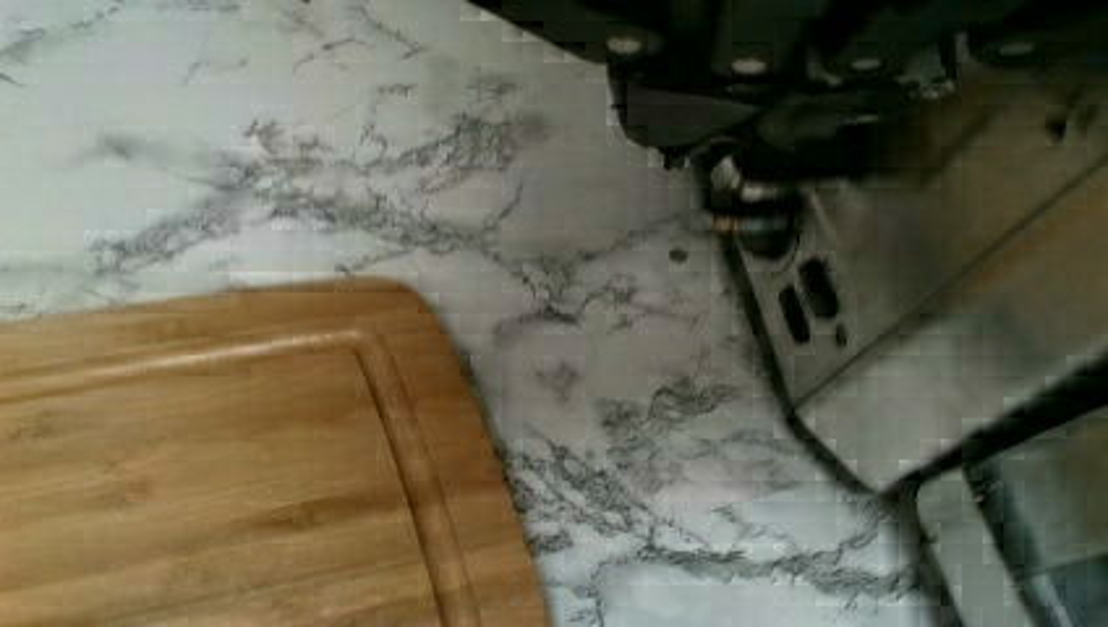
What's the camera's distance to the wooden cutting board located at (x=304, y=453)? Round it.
Depth: 21cm.
